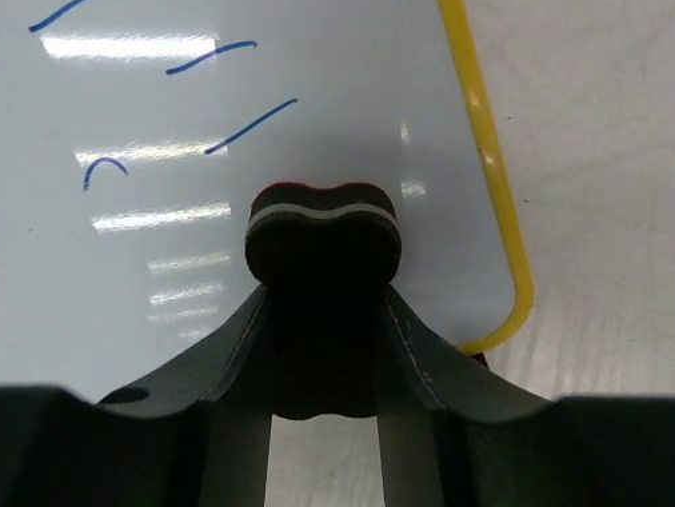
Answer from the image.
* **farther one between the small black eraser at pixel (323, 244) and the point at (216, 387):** The small black eraser at pixel (323, 244).
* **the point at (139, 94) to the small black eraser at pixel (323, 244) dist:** 6.1 inches.
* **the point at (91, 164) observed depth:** 9.3 inches.
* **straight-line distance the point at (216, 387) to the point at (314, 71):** 6.8 inches.
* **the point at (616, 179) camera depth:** 7.5 inches.
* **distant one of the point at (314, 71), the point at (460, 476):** The point at (314, 71).
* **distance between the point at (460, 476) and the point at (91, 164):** 9.1 inches.
